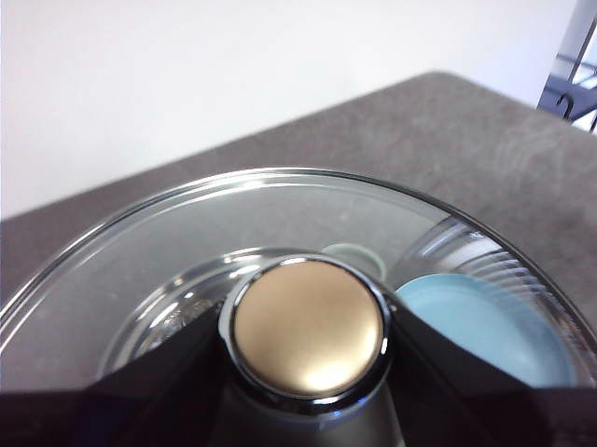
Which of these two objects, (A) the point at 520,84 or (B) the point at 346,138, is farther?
(A) the point at 520,84

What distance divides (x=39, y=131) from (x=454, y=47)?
2.992 ft

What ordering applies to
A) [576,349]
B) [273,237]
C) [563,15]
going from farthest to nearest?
[563,15] > [273,237] > [576,349]

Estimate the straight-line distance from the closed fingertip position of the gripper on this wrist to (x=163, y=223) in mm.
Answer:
95

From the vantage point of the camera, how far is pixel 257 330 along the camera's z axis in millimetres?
98

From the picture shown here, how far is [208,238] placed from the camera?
0.200 m

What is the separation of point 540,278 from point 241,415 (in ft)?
0.449

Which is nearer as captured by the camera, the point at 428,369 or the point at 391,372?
the point at 428,369

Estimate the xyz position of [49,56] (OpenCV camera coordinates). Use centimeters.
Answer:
(-32.7, -21.5, 54.4)

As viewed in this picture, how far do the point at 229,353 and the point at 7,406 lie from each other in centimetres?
4.6

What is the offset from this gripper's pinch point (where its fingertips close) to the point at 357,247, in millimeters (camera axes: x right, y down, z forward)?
(27, -15, 85)

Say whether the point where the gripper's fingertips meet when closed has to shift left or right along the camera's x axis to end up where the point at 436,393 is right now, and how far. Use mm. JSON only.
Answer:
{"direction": "right", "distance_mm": 26}

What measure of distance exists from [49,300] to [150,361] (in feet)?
0.358

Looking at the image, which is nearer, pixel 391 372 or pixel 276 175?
pixel 391 372

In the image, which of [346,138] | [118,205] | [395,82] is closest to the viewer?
[118,205]

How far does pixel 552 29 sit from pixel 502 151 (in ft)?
2.668

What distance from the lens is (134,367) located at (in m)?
0.088

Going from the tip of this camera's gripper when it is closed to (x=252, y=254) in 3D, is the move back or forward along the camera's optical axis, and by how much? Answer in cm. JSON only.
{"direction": "forward", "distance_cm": 6.9}

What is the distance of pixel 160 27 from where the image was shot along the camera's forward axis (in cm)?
60.6

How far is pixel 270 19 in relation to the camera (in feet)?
2.301

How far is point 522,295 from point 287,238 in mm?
108

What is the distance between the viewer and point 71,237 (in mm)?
596

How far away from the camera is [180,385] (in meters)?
0.086

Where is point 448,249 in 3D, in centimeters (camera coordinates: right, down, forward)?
(6.9, 1.2, 20.5)

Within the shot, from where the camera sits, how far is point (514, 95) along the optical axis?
54.41 inches

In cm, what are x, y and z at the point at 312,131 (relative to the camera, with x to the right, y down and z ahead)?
(1.4, -17.8, 81.4)

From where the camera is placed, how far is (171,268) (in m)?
0.192
